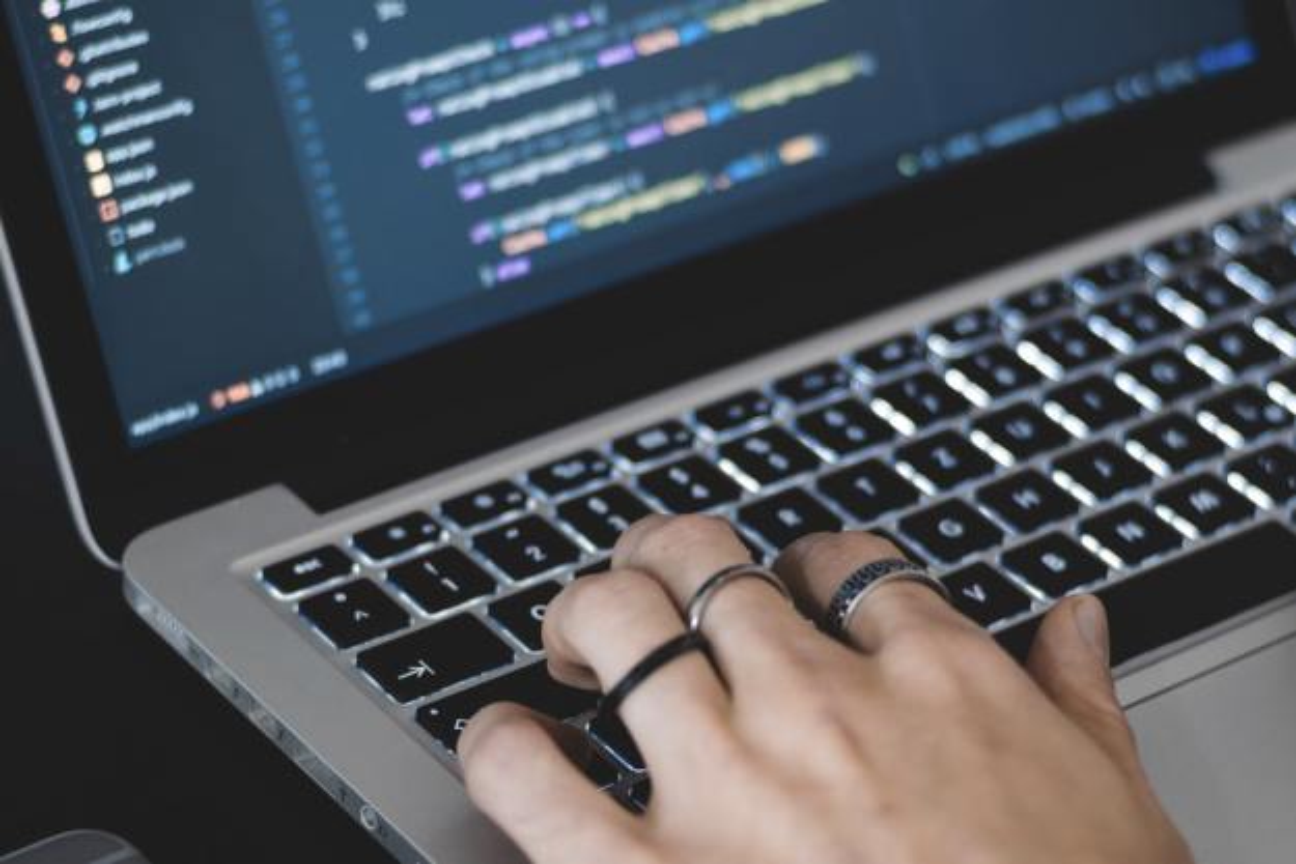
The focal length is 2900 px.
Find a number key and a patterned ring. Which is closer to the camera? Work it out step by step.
Number key: at (442, 581), depth ≈ 47.6 cm
Patterned ring: at (869, 587), depth ≈ 42.4 cm
Depths: 42.4 < 47.6
Closer to the camera: patterned ring
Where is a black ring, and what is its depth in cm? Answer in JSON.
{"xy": [652, 670], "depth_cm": 40.5}
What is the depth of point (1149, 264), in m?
0.553
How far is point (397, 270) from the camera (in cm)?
51.3
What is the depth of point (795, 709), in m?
0.400
